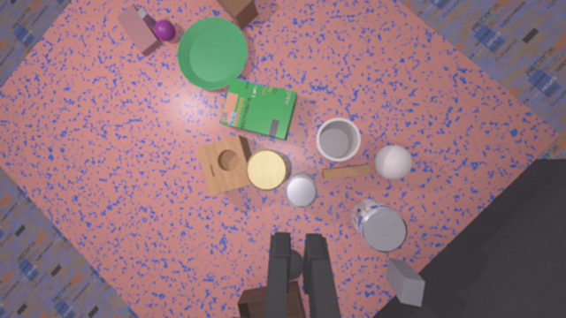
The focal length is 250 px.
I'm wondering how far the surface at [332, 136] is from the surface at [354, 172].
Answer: 0.096 metres
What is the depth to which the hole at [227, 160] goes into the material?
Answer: 0.020 metres
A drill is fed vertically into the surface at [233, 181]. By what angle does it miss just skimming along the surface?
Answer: 90 deg
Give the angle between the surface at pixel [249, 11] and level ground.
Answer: 90 deg
